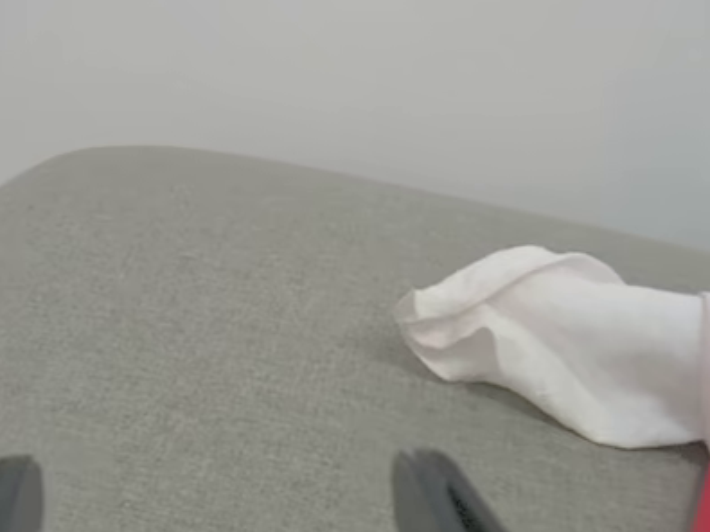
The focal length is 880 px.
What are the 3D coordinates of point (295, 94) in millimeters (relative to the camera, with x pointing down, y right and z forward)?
(-123, -45, 648)

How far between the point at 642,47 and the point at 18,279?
0.423m

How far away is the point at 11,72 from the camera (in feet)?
2.239

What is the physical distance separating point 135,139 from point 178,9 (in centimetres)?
10.9

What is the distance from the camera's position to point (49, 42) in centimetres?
66.4

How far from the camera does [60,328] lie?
33.7 centimetres

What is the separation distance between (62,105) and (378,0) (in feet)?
0.864

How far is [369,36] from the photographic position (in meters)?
0.621

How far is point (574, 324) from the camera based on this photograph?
30.8cm

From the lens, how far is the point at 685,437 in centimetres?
31.2

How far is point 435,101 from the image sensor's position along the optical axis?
635 millimetres

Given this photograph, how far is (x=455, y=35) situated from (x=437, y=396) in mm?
352

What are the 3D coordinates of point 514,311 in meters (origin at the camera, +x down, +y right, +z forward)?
(0.017, 0.054, 0.315)

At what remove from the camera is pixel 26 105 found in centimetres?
69.5

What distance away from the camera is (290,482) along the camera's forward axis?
27.7cm

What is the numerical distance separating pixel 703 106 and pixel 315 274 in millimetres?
341

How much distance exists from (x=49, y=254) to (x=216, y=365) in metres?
0.114

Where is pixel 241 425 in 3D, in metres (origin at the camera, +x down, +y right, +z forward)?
(0.055, -0.039, 0.298)
